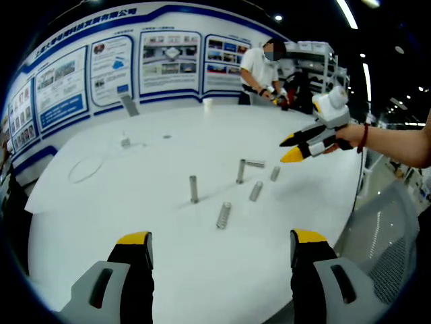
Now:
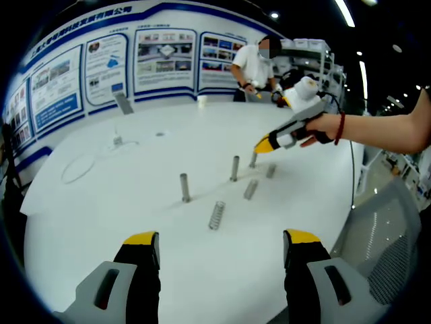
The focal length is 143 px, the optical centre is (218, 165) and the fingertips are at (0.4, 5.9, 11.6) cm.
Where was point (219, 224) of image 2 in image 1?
[226, 224]
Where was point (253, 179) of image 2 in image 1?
[258, 182]
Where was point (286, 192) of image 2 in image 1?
[290, 194]
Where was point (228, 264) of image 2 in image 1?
[234, 263]
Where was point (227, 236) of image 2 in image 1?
[234, 236]
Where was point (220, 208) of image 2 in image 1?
[227, 209]
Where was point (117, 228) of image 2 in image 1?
[124, 227]
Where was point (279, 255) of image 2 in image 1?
[284, 255]
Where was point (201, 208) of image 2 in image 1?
[209, 208]
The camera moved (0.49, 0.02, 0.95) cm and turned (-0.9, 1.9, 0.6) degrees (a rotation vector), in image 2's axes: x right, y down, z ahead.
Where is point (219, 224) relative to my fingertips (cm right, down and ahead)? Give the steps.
Match in image 1: (226, 224)
Lens distortion: small
Corrected for the turn = (226, 224) rotated by (0.9, -1.9, -0.6) degrees = (222, 221)
Disparity in x = 222 − 219 = 3 px, too small to triangulate
Depth by eye ≈ 21.4 cm
Right of the camera ≈ 0.1 cm
Down from the camera ≈ 9.3 cm
Offset = (right, down, depth) − fingertips = (0.1, 9.3, 21.4) − (0.4, 5.9, 11.6) = (-0.3, 3.4, 9.8) cm
Would closing now pinch that exact spot? no
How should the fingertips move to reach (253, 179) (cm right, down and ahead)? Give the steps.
Match in image 1: (258, 182)
Lens distortion: small
Corrected for the turn = (258, 182) rotated by (0.9, -1.9, -0.6) degrees = (253, 179)
Disparity in x = 253 − 253 = 0 px, too small to triangulate
Depth by eye ≈ 30.2 cm
Right of the camera ≈ 7.5 cm
Down from the camera ≈ 3.1 cm
Offset = (right, down, depth) − fingertips = (7.5, 3.1, 30.2) − (0.4, 5.9, 11.6) = (7.1, -2.8, 18.6) cm
Would closing now pinch that exact spot? no
